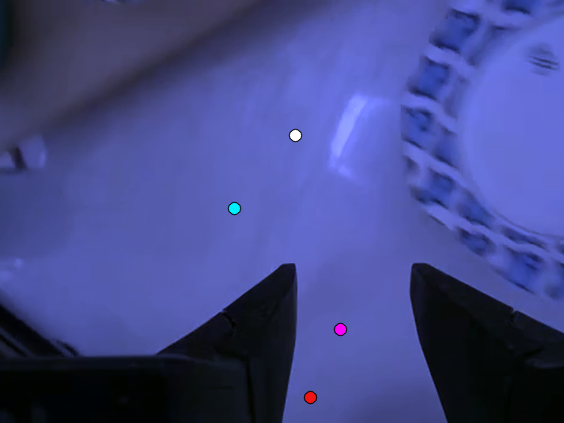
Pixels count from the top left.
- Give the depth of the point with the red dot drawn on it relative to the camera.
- 28.5 centimeters
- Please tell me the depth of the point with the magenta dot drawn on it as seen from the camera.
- 27.1 centimeters
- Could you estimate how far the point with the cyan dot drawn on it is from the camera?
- 29.9 centimeters
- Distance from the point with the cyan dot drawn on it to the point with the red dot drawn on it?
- 15.5 centimeters
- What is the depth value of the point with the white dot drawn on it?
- 27.2 centimeters
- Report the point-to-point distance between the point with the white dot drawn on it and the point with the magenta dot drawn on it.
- 14.3 centimeters
